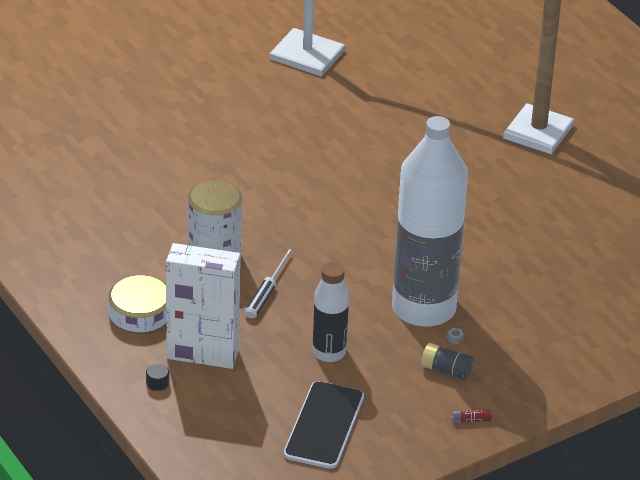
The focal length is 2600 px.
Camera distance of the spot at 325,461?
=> About 3.30 m
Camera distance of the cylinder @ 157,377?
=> About 3.38 m
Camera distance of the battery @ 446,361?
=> About 3.42 m
